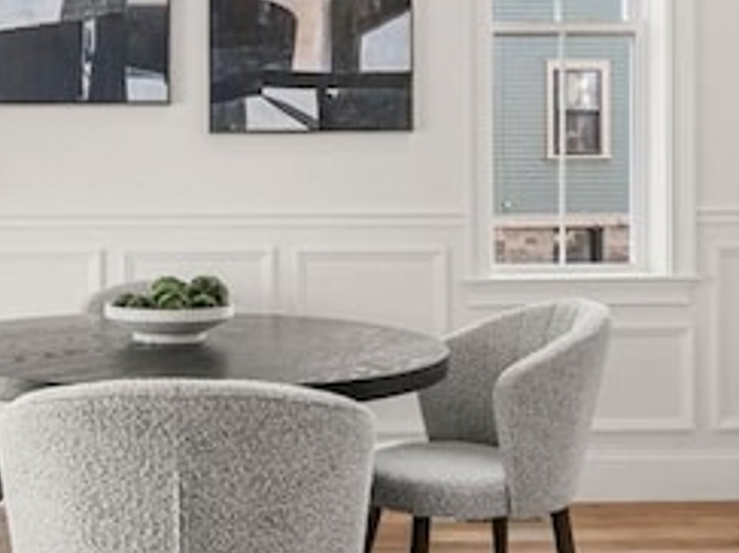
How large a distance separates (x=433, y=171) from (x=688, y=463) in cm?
137

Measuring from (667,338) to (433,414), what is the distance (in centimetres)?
145

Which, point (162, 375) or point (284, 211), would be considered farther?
point (284, 211)

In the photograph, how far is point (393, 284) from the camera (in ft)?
12.0

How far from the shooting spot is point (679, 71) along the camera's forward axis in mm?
3786

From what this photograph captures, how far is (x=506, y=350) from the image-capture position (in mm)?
2671

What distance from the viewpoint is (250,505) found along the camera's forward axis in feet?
4.67

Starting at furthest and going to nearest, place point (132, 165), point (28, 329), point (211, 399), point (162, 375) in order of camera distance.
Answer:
1. point (132, 165)
2. point (28, 329)
3. point (162, 375)
4. point (211, 399)

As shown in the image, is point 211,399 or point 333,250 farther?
point 333,250

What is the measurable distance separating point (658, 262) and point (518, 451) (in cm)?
186

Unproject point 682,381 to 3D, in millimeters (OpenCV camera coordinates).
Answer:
(1081, 362, 3865)

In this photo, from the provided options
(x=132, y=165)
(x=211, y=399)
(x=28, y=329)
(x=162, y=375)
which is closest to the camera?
(x=211, y=399)

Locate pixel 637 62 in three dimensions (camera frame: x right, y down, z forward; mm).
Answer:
(950, -785, 3879)

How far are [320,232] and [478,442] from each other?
46.1 inches

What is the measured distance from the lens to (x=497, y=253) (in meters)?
3.81

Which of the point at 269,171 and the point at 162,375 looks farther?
the point at 269,171

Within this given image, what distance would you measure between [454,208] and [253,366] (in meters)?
1.85

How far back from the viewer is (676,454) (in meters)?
3.88

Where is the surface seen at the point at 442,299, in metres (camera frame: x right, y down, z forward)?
(0.24, 0.07, 3.68)

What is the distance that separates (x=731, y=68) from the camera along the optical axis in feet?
12.6

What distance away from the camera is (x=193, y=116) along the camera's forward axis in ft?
11.5

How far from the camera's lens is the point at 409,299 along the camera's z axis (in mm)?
3666

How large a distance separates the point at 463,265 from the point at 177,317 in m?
1.72
